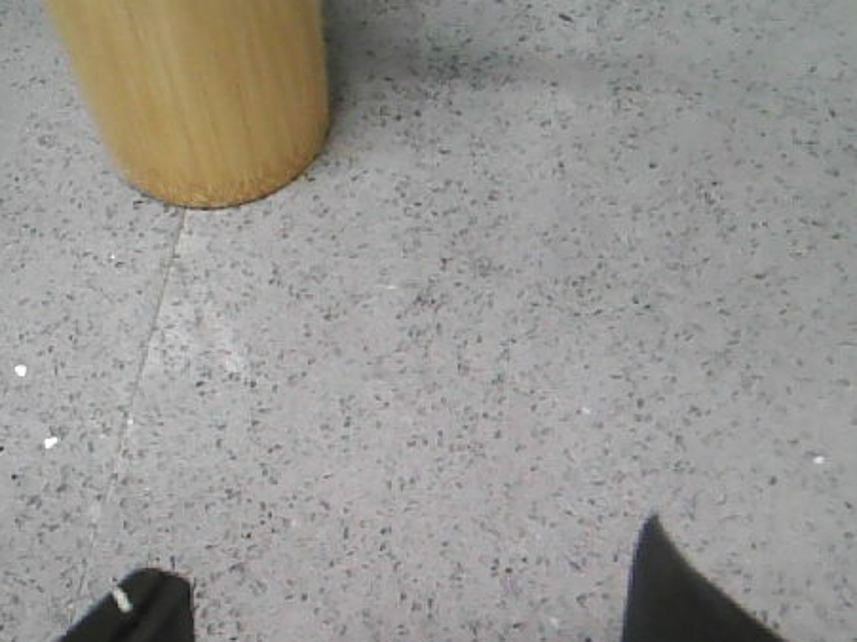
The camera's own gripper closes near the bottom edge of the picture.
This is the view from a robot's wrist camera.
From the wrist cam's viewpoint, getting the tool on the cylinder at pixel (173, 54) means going up.
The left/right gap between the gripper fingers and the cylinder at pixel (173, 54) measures 6.3 centimetres left.
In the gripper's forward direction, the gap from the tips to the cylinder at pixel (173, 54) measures 17.5 centimetres.
